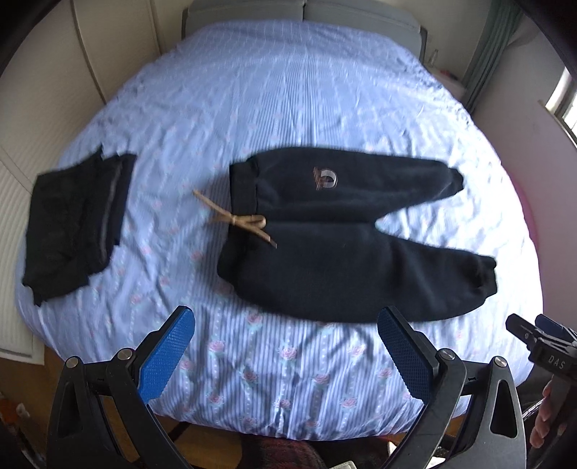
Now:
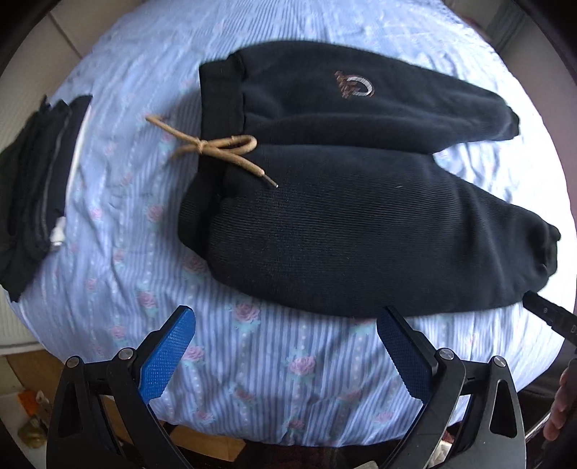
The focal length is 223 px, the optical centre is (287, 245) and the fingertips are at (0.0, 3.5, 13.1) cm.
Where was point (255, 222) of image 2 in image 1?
[265, 265]
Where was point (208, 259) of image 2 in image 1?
[237, 284]
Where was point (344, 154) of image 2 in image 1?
[313, 228]
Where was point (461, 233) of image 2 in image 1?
[391, 271]
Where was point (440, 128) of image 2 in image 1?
[378, 205]
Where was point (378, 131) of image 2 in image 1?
[334, 212]
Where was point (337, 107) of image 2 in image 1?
[312, 197]
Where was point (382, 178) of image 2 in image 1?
[334, 241]
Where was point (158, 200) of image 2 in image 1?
[199, 247]
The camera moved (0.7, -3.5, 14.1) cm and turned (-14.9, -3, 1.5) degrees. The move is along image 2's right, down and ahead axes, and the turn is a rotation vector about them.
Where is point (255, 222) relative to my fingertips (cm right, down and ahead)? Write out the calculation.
Match in image 1: (265, 265)
Lens distortion: small
Corrected for the turn = (265, 265) rotated by (14.9, 3, -1.5) degrees = (276, 207)
Parallax in x = 276 - 255 = 21 px
Pixels from centre = 276 - 287 = -11 px
Depth = (focal length × move right - pixels from centre × move ahead) / parallax = (223 × 0.7 - (-11) × 14.1) / 21 = (156.1 - (-155.1)) / 21 = 311.2 / 21 = 14.8 cm
Right of the camera = (x - centre x) × depth / focal length = (255 - 287) × 14.8 / 223 = -2.1 cm
Down from the camera = (y - centre y) × depth / focal length = (222 - 245) × 14.8 / 223 = -1.5 cm
Offset = (right, down, depth) - fingertips = (-2.1, -1.5, 14.8) - (0.0, 3.5, 13.1) = (-2.1, -5.0, 1.7) cm
Would the fingertips close on that exact spot? no
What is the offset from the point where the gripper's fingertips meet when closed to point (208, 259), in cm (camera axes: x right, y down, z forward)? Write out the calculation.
Match in image 1: (237, 284)
Lens distortion: small
Corrected for the turn = (237, 284) rotated by (14.9, 3, -1.5) degrees = (250, 227)
Parallax in x = 250 - 208 = 42 px
Pixels from centre = 250 - 287 = -37 px
Depth = (focal length × move right - pixels from centre × move ahead) / parallax = (223 × 0.7 - (-37) × 14.1) / 42 = (156.1 - (-521.7)) / 42 = 677.8 / 42 = 16.1 cm
Right of the camera ≈ -5.9 cm
Down from the camera ≈ 1.1 cm
Offset = (right, down, depth) - fingertips = (-5.9, 1.1, 16.1) - (0.0, 3.5, 13.1) = (-5.9, -2.4, 3.0) cm
Would the fingertips close on that exact spot? no
